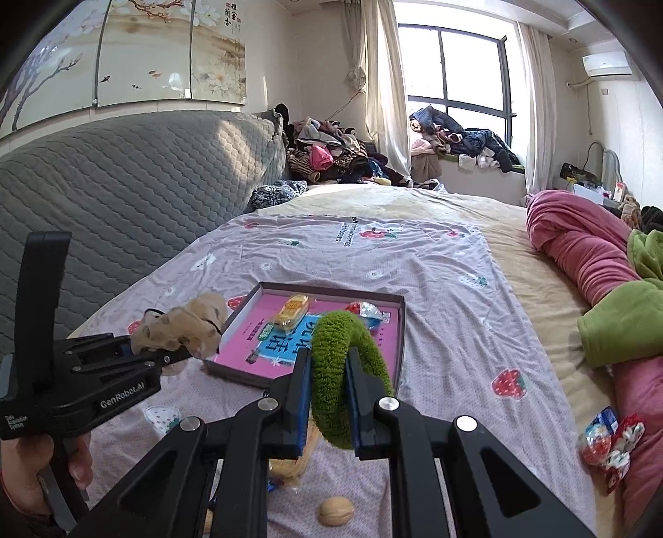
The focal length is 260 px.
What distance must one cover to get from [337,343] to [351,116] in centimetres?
273.2

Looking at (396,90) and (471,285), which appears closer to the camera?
(471,285)

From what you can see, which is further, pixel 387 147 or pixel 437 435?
pixel 387 147

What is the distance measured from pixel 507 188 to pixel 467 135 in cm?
74.9

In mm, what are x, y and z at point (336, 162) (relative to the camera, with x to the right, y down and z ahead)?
(52, -948, 1732)

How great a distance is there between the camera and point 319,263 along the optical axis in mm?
637

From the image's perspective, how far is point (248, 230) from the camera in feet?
2.87

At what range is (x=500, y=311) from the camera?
1.442ft

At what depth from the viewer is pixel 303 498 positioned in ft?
0.67

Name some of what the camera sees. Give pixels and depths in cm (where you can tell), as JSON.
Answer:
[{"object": "beige scrunchie", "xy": [186, 326], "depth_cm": 14.6}, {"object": "grey quilted headboard", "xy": [124, 198], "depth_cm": 59.0}, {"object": "walnut", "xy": [335, 511]}, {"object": "fuzzy green hair tie", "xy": [340, 372]}, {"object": "yellow snack packet", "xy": [292, 312], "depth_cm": 45.3}, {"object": "pink floor", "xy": [393, 331], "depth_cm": 42.8}]

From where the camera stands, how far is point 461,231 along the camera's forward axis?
804 millimetres

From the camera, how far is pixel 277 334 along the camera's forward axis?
445 mm

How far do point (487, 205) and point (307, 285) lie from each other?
127.2 centimetres

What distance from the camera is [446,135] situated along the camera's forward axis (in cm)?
221.5

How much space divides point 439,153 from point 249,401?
2801mm

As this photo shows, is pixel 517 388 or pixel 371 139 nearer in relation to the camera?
pixel 517 388

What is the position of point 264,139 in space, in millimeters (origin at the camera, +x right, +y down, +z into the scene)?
(-413, -964, 1395)

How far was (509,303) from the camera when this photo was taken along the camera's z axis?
1.480ft
